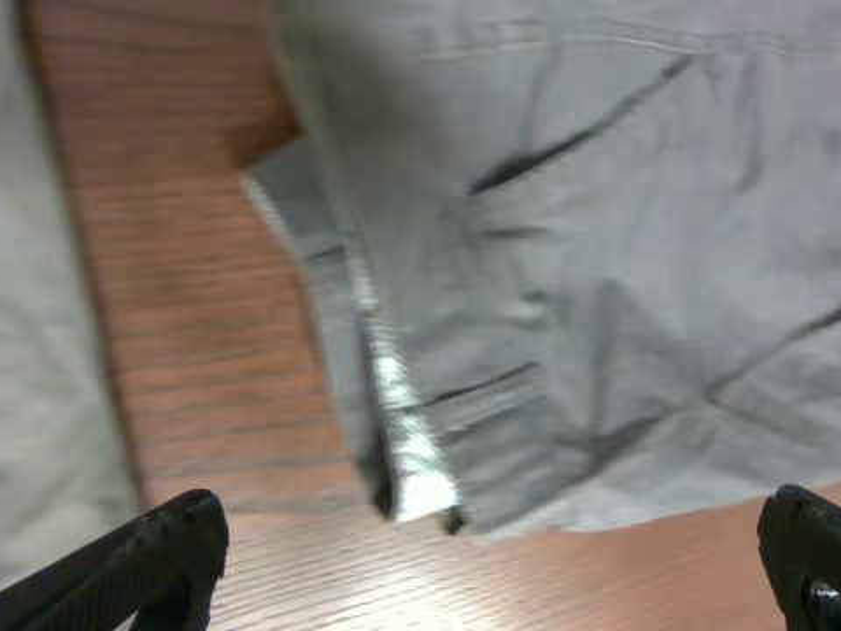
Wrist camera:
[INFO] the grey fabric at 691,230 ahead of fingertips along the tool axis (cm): 22.0
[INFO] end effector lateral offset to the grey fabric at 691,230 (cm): 10.3 to the right
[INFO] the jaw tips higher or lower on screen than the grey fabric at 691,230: lower
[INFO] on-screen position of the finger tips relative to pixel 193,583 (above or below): above
